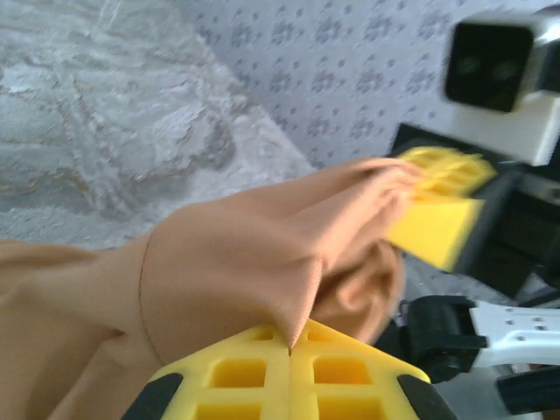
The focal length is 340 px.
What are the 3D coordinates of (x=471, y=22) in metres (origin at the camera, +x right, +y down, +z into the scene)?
(0.090, -0.091, 0.164)

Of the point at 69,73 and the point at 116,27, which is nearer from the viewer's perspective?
the point at 69,73

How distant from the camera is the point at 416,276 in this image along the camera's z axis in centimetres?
70.6

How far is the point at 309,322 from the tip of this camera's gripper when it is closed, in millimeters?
11

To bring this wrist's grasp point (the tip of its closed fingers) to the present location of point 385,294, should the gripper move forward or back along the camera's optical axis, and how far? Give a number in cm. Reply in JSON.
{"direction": "forward", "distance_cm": 3.5}

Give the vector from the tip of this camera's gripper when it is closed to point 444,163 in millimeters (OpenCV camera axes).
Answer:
(75, -57, 69)

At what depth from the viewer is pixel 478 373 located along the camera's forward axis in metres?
0.680

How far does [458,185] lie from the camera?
0.484 feet

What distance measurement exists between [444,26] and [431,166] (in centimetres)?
49.9

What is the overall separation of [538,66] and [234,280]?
0.166m

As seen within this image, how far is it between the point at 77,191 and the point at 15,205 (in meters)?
0.050

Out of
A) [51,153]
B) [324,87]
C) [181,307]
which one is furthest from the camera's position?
[324,87]

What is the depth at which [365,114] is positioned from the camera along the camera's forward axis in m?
0.641

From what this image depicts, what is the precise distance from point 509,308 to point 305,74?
50.1 centimetres

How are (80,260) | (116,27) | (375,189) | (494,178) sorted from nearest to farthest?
(375,189) → (494,178) → (80,260) → (116,27)

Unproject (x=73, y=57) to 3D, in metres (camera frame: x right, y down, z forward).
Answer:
(-0.243, -0.177, 0.391)

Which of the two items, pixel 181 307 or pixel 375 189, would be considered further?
pixel 375 189

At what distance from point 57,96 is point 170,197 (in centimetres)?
15.2

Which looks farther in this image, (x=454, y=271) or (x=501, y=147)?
(x=501, y=147)

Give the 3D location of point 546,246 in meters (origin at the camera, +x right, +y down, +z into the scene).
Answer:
(0.128, 0.017, 0.166)

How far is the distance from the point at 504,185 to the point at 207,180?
0.350 m

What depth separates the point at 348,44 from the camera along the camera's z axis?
59.8 cm

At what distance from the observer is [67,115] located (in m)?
0.348

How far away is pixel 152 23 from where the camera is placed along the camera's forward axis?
535 millimetres

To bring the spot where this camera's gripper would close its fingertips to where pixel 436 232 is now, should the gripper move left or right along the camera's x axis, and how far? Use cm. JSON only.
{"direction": "right", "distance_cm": 6.1}

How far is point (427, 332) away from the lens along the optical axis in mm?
389

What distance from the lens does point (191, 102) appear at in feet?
1.638
